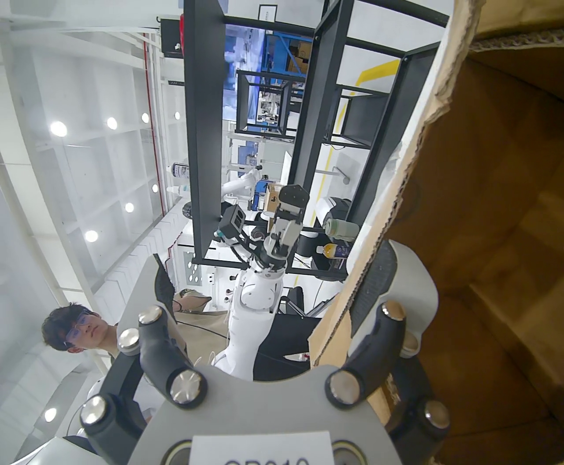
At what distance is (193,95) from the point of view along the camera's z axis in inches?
19.21

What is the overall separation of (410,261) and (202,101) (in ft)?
2.08

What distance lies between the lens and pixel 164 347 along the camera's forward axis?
7.2 centimetres

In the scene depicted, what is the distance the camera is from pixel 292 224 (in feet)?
1.31

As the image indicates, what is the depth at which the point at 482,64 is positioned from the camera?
0.12 metres

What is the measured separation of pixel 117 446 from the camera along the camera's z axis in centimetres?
5.9

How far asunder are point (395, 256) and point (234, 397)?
0.251ft

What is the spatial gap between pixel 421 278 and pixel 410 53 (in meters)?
1.00

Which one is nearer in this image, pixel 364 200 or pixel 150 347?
pixel 150 347

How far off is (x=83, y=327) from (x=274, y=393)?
1104mm

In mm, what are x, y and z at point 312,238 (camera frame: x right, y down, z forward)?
(252, 7, 1375)

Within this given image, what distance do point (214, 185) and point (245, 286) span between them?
0.44 m

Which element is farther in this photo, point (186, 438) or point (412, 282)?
point (412, 282)

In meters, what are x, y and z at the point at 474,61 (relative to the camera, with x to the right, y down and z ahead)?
(0.132, -0.116, 0.118)

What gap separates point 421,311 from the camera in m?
0.08

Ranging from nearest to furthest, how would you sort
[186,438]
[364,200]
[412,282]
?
1. [186,438]
2. [412,282]
3. [364,200]

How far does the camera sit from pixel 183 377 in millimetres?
62

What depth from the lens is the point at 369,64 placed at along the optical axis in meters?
1.68

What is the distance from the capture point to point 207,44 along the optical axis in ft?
1.67

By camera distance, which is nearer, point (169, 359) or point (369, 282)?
point (169, 359)

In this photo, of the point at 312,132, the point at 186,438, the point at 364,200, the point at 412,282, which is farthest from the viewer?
the point at 364,200

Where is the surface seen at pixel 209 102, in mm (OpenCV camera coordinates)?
(-184, -396, 598)

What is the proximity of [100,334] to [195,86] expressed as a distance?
3.236 ft
